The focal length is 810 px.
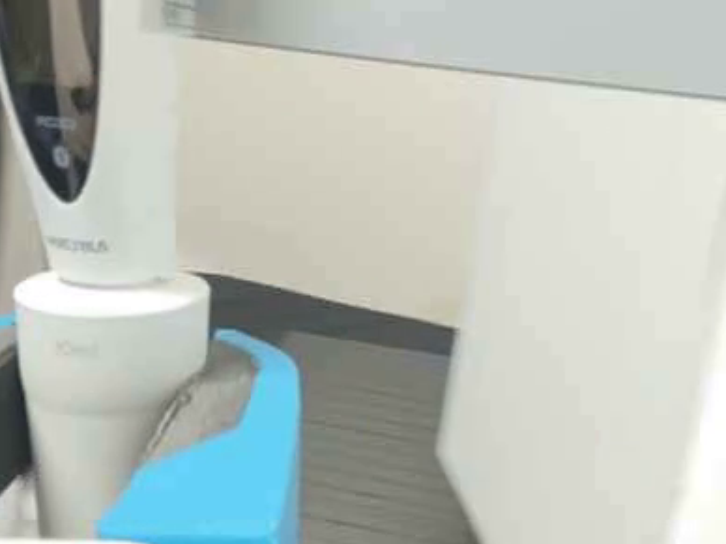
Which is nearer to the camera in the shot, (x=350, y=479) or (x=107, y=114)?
(x=107, y=114)

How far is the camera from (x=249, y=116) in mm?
979

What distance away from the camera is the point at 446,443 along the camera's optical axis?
1.678 ft

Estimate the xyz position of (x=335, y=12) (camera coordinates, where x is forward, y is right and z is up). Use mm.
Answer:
(154, -5, 49)

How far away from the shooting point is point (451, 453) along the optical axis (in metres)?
0.498

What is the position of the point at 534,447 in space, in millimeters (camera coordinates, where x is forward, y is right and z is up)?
(388, 82, -84)

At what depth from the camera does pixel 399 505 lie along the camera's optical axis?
0.523 m

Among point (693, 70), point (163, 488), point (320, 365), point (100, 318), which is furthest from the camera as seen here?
point (320, 365)

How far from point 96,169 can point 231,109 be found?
90.2cm

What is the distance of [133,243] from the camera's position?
0.110 meters

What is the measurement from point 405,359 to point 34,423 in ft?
1.898

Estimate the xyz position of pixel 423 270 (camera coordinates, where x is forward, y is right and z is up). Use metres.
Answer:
(0.971, 0.073, 0.002)

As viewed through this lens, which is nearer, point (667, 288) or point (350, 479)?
point (667, 288)

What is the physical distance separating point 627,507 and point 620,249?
100 millimetres

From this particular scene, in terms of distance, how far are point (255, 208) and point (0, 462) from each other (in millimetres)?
913

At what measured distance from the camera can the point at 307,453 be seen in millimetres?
570

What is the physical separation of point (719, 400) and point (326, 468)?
0.439m

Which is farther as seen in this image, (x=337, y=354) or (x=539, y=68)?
(x=337, y=354)

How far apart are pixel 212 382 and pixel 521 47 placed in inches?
3.15

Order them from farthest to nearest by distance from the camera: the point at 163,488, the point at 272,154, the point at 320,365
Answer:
the point at 272,154 > the point at 320,365 > the point at 163,488

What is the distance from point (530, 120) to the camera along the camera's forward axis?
0.401 m

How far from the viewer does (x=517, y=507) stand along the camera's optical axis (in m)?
0.403

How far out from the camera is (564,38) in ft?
0.465
